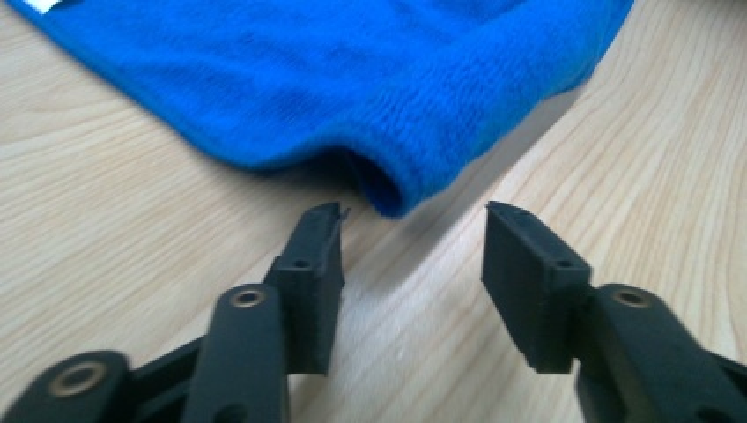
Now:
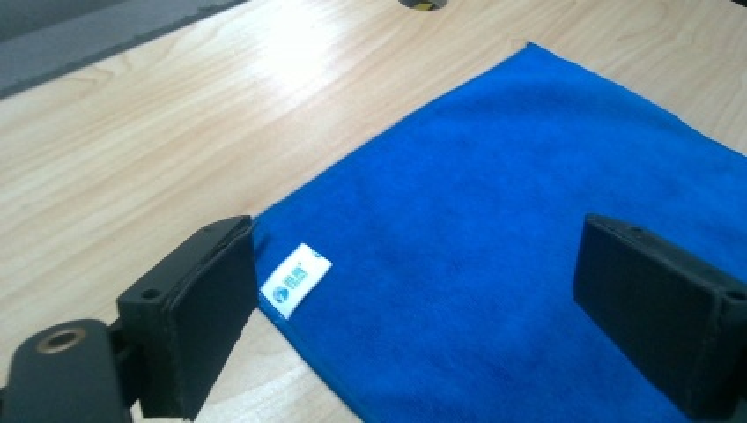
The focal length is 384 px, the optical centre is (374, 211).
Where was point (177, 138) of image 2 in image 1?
out of view
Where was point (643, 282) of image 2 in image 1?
on the gripper
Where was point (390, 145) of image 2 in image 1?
out of view
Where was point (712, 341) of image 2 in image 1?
on the gripper
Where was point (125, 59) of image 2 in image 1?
out of view
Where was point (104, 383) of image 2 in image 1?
on the gripper
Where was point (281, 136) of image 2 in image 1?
out of view
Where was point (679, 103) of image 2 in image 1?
out of view
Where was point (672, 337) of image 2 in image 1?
on the gripper
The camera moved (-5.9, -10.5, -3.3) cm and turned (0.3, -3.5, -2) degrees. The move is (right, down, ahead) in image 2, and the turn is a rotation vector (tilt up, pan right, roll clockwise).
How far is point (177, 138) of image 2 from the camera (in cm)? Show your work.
Same point in image 1: out of view, so can't triangulate
Depth ≈ 23.8 cm
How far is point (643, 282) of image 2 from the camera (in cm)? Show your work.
Same point in image 1: it moves with the camera, so can't triangulate
Depth ≈ 7.6 cm
